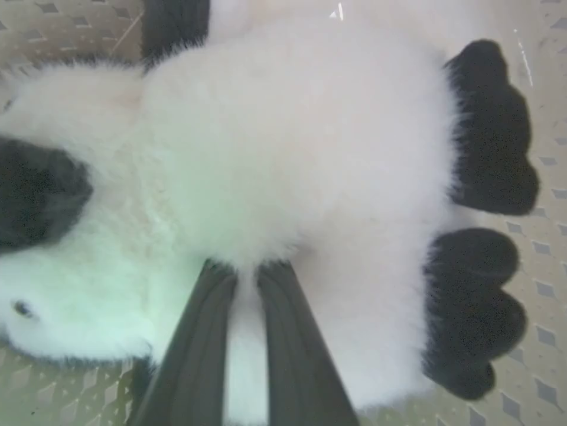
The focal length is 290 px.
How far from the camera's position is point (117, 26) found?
0.139 metres

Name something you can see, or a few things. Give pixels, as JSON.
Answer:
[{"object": "plush toy", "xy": [293, 141]}]

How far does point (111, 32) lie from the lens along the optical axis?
13.9 centimetres

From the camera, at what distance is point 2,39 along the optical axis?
0.324ft

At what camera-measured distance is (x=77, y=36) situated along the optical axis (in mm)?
127

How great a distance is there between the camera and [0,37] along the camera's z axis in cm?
9.8
